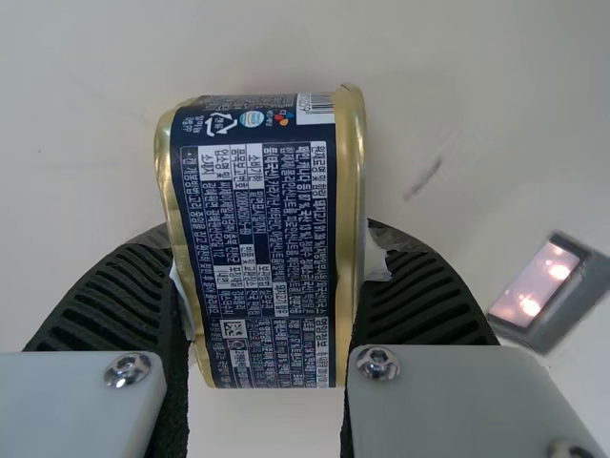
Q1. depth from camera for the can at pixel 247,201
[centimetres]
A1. ~8.3 cm

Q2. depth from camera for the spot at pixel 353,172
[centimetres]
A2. ~8.1 cm

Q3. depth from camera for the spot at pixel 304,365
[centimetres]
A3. ~10.4 cm

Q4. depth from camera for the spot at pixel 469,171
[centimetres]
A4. ~15.8 cm

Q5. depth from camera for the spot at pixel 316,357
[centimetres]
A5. ~10.3 cm

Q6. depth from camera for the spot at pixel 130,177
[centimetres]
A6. ~14.8 cm

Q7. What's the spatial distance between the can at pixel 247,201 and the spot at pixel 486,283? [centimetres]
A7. ~14.7 cm

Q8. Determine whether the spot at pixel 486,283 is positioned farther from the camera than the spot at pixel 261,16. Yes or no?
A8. yes

